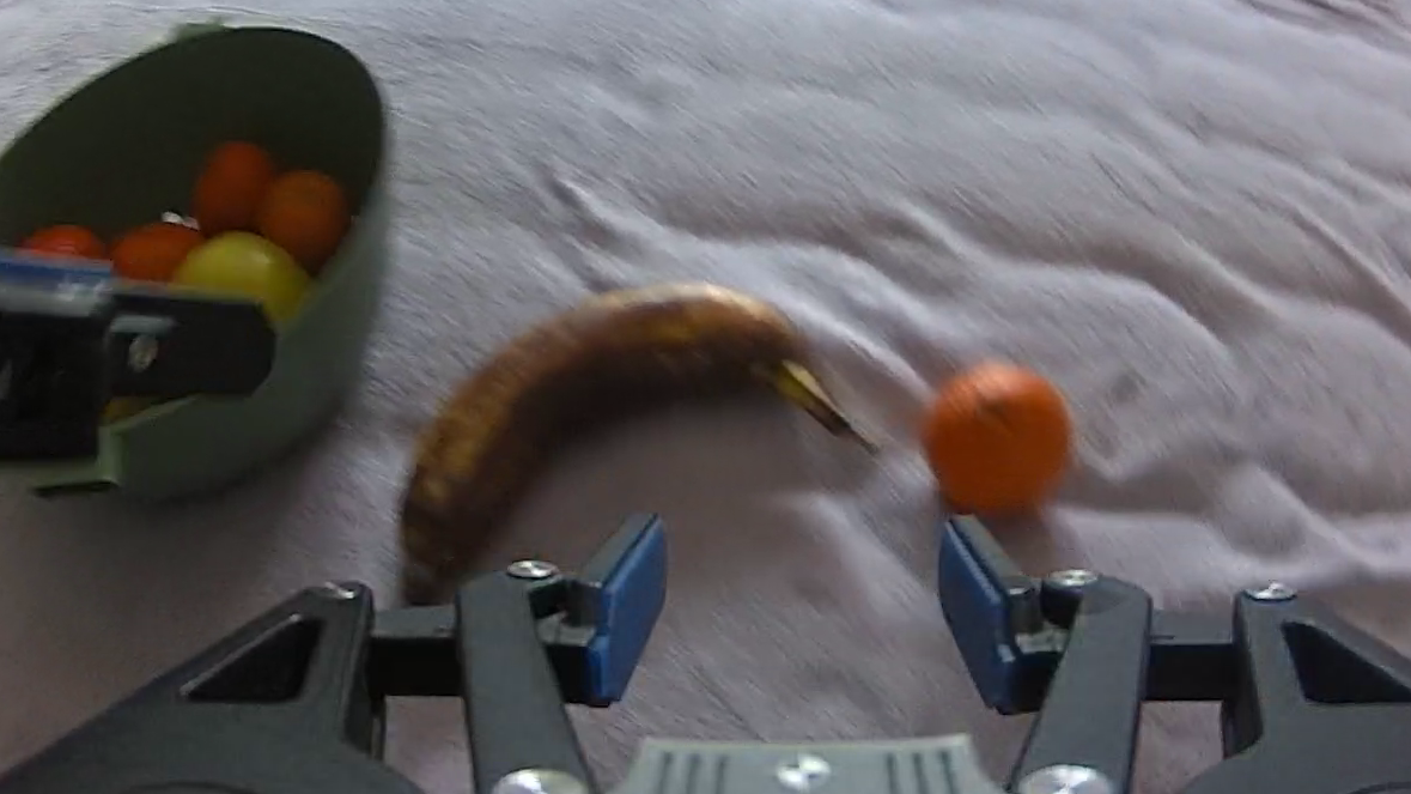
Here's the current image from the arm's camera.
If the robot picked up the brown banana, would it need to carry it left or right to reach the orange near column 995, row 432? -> Right
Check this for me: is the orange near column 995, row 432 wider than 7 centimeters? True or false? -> False
